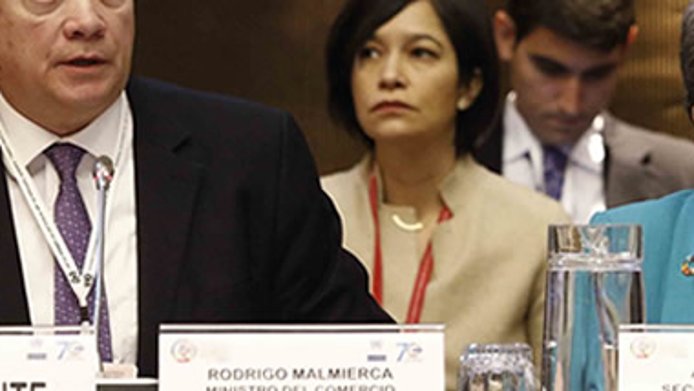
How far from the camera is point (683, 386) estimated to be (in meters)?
3.76

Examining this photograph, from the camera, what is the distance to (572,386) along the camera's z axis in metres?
4.50

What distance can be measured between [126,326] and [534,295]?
247cm

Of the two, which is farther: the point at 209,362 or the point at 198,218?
the point at 198,218

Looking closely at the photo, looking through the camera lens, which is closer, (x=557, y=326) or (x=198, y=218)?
(x=557, y=326)

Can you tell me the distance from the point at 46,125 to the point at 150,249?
271 millimetres

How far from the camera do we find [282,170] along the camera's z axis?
5.57 meters

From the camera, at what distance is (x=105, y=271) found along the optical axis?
530cm

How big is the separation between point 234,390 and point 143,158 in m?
1.75

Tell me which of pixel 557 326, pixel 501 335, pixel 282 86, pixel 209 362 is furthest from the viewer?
pixel 282 86

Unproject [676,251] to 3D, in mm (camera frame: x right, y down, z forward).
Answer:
(515, 87, 5560)

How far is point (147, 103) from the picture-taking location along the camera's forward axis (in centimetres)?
566

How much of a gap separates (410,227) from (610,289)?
3.34 metres

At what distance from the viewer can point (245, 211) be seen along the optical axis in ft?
18.1

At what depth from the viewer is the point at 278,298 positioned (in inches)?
216

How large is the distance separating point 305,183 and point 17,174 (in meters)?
0.51

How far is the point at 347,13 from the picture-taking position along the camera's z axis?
8199 mm

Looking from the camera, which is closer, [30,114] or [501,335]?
[30,114]

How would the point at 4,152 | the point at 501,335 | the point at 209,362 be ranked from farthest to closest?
the point at 501,335 > the point at 4,152 > the point at 209,362

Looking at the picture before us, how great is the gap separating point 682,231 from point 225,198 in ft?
2.41

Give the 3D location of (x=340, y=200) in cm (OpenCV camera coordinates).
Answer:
(-1, 1, 796)

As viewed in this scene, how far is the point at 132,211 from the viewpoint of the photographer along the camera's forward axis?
5426 mm

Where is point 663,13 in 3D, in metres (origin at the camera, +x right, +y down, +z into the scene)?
(0.97, -0.55, 10.83)
